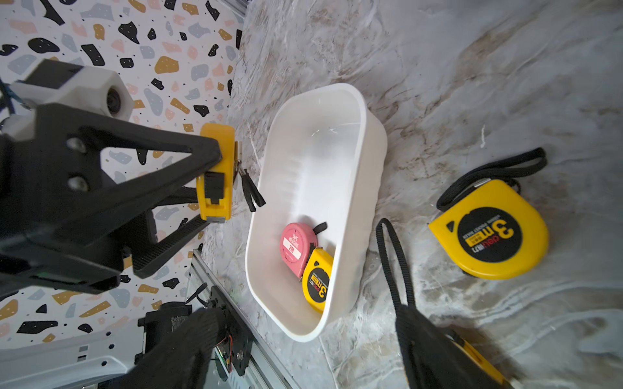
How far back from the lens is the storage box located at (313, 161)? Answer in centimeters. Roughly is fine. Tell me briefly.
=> The depth is 33 cm.
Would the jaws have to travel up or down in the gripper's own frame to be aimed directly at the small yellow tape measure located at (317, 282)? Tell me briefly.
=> Move the gripper down.
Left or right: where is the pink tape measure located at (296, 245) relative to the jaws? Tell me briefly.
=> That's left.
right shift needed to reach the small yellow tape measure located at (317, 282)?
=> yes
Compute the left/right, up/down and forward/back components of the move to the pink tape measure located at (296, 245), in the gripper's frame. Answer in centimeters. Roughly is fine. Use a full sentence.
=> It's 2 cm to the left, 10 cm down and 17 cm forward in the gripper's frame.
